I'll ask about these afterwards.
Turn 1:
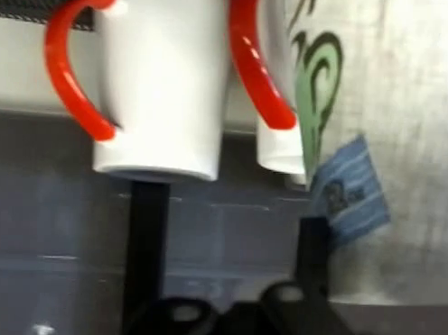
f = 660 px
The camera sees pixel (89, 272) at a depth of 46.9 cm.
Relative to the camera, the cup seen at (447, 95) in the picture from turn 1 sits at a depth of 13.7 cm.
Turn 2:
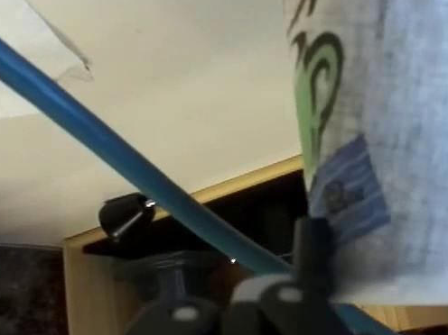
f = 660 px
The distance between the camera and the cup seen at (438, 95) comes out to 14.1 cm.
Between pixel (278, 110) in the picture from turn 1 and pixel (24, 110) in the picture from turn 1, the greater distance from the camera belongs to pixel (24, 110) in the picture from turn 1.
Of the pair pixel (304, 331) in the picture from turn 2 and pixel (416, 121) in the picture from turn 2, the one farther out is pixel (416, 121) in the picture from turn 2.
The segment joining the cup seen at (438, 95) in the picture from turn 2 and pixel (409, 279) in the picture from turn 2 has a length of 4.2 cm.
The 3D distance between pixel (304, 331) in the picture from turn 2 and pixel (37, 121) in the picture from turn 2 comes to 29.5 cm.
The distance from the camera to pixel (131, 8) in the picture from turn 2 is 29.3 cm.
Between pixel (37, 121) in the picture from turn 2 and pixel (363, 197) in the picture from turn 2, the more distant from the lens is pixel (37, 121) in the picture from turn 2.
